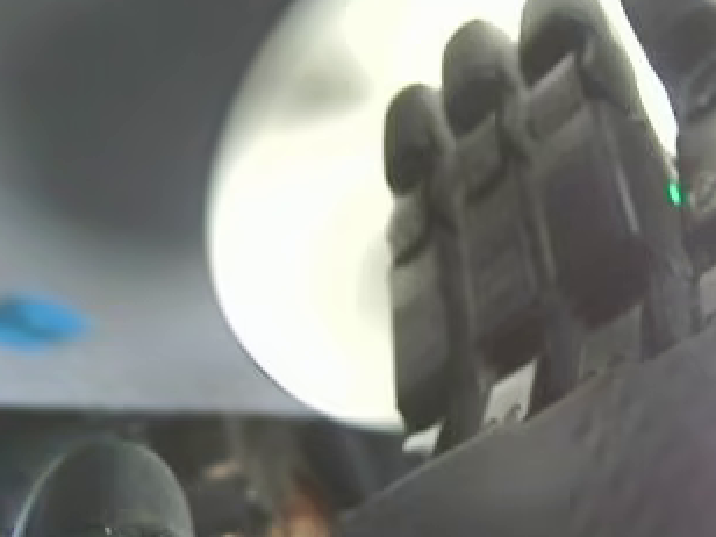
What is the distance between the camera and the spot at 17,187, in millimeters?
238
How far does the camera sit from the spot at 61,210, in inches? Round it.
10
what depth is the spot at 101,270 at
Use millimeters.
310
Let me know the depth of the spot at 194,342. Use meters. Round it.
0.44
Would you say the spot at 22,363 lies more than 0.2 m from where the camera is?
yes
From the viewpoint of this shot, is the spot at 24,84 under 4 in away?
no
